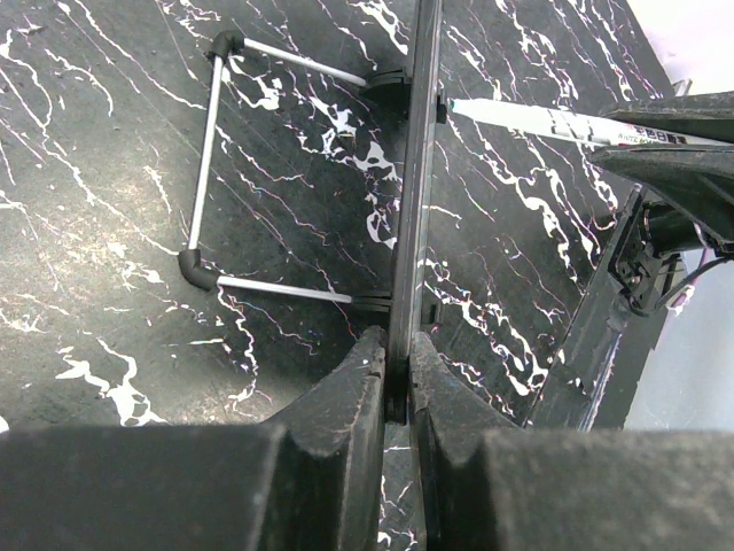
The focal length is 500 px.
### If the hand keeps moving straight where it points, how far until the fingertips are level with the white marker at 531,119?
8.1 centimetres

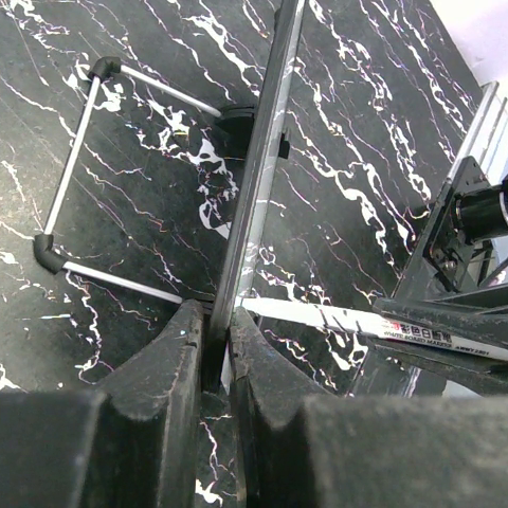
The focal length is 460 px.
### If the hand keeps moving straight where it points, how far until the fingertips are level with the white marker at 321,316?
2.5 centimetres

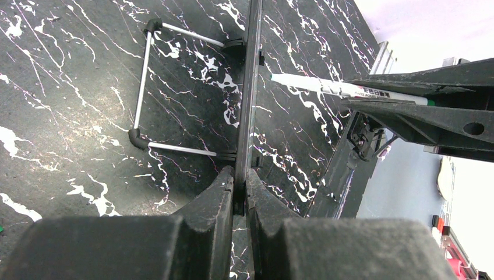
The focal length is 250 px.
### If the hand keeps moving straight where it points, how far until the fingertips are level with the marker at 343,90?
6.7 centimetres

